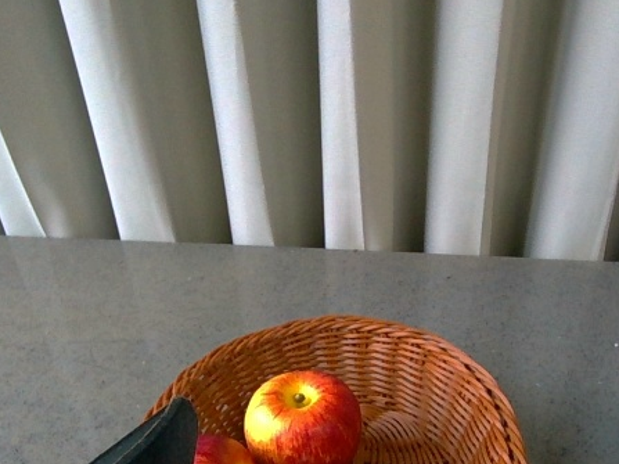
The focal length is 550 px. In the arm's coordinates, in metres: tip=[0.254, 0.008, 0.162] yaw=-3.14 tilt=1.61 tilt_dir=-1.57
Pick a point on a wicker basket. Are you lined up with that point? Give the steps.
Wicker basket: pixel (441, 456)
Going straight down, the gripper lands: below the picture
Offset right in the picture ≈ 0.049 m
Offset up in the picture ≈ 0.212 m
Picture right, in the arm's axes = (cos(yaw), sin(yaw)) = (cos(-3.14), sin(-3.14)) = (-1.000, -0.002)
Picture up, in the arm's axes = (-sin(yaw), cos(yaw)) = (0.002, -1.000)
Move = offset right × picture right + offset up × picture up = 0.049 × (-1.000, -0.002) + 0.212 × (0.002, -1.000) = (-0.049, -0.212) m
Target = tip + move = (0.254, 0.008) + (-0.049, -0.212) = (0.205, -0.204) m
Length of the move = √((-0.049)² + (-0.212)²) = 0.218 m
Lined up (within 0.02 m)? 0.218 ≥ 0.02, so no
